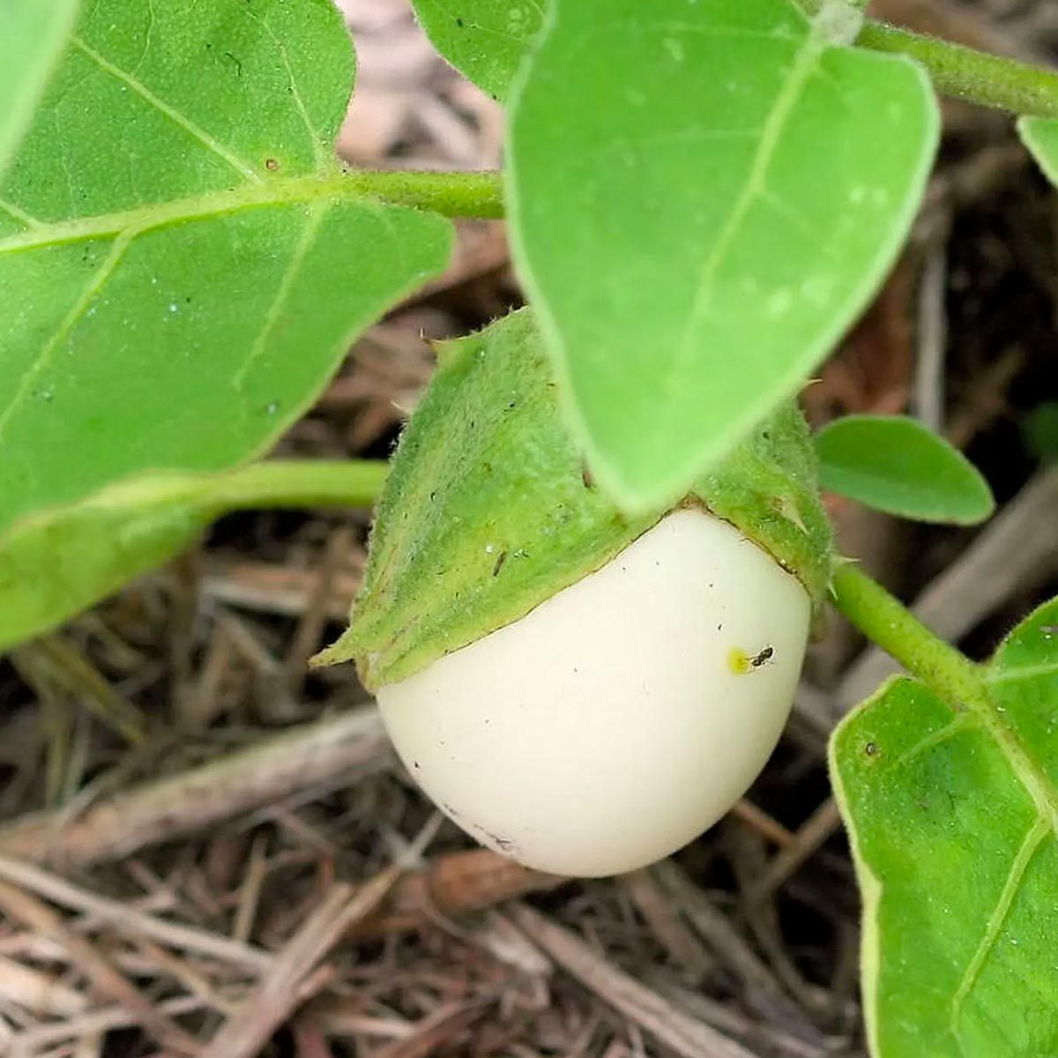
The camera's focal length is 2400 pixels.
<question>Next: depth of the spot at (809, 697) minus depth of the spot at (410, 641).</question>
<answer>80 millimetres.</answer>
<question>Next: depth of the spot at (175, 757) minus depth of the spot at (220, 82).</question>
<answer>91 millimetres.</answer>
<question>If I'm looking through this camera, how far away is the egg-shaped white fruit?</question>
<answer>240 millimetres.</answer>
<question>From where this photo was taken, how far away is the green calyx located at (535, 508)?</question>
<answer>238 millimetres.</answer>
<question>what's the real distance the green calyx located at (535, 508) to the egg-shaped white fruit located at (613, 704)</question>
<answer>21 millimetres.</answer>
